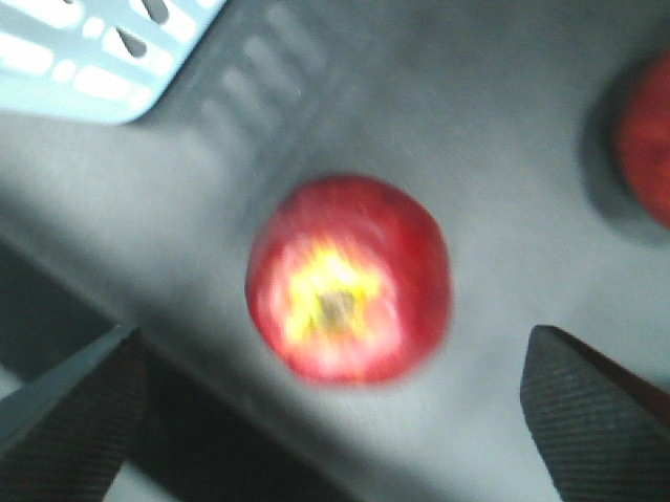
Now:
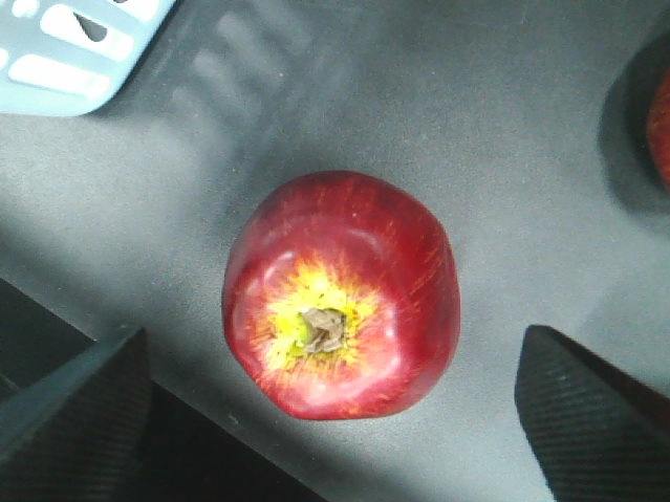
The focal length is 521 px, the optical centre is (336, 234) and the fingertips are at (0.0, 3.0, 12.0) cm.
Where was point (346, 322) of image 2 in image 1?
[355, 300]
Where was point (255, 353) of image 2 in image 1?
[275, 326]
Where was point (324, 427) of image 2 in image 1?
[331, 408]
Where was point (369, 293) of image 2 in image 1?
[375, 277]
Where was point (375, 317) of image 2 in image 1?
[380, 296]
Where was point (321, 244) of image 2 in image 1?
[335, 234]
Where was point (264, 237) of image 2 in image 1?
[286, 227]
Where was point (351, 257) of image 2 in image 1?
[361, 245]
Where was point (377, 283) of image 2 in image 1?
[383, 268]
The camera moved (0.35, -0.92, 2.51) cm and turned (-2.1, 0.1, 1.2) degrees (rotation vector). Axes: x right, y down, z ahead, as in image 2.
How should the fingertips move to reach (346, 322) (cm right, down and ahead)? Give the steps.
In image 1: (355, 300)
Lens distortion: small
Without the rotation = (355, 300) rotated by (2.1, -0.1, -1.2) degrees = (355, 280)
Parallax in y = 280 - 322 = -42 px
Pixels from centre = 280 - 234 = 46 px
Depth = (focal length * move down - pixels from centre * move ahead) / parallax = (521 * (-0.92) - 46 * 2.51) / (-42) = (-479.32 - 115.46) / (-42) = -594.78 / (-42) = 14.2 cm
Right of the camera = (x - centre x) * depth / focal length = (346 - 336) * 14.2 / 521 = 0.3 cm
Down from the camera = (y - centre y) * depth / focal length = (322 - 234) * 14.2 / 521 = 2.4 cm
From the fingertips = (right, down, depth) - fingertips = (0.3, 2.4, 14.2) - (0.0, 3.0, 12.0) = (0.3, -0.6, 2.2) cm
Between the fingers? no
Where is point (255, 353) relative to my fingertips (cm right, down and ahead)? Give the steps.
In image 1: (275, 326)
Lens distortion: small
Without the rotation = (275, 326) rotated by (2.1, -0.1, -1.2) degrees = (276, 308)
Parallax in y = 308 - 353 = -45 px
Pixels from centre = 308 - 234 = 74 px
Depth = (focal length * move down - pixels from centre * move ahead) / parallax = (521 * (-0.92) - 74 * 2.51) / (-45) = (-479.32 - 185.74) / (-45) = -665.06 / (-45) = 14.8 cm
Right of the camera = (x - centre x) * depth / focal length = (255 - 336) * 14.8 / 521 = -2.3 cm
Down from the camera = (y - centre y) * depth / focal length = (353 - 234) * 14.8 / 521 = 3.4 cm
From the fingertips = (right, down, depth) - fingertips = (-2.3, 3.4, 14.8) - (0.0, 3.0, 12.0) = (-2.3, 0.4, 2.8) cm
Between the fingers? no
